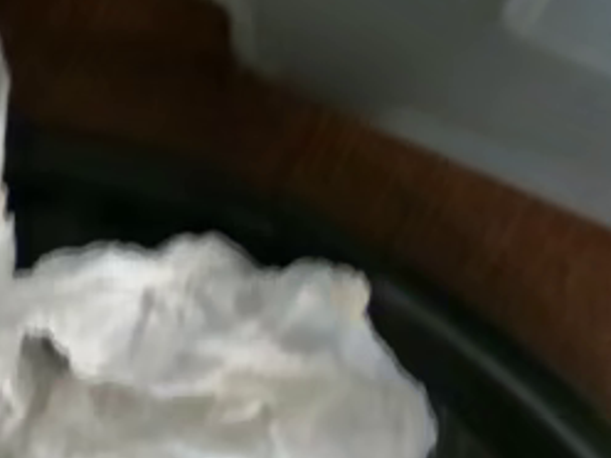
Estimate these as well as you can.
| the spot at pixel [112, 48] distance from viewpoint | 178 mm. |
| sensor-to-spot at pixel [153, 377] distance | 136 mm. |
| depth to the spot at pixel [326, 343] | 140 mm. |
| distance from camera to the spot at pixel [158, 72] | 179 mm. |
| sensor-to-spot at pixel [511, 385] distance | 163 mm. |
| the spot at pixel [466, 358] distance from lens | 164 mm. |
